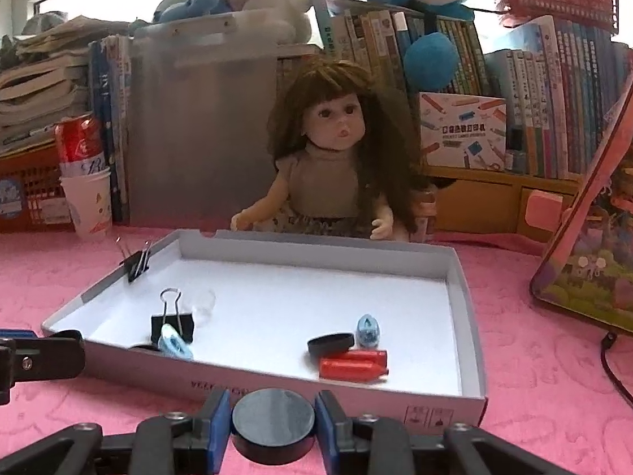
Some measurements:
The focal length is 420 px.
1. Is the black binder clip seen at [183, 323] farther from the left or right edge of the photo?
right
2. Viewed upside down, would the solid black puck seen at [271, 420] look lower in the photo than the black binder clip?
no
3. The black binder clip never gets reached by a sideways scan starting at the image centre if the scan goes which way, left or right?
right
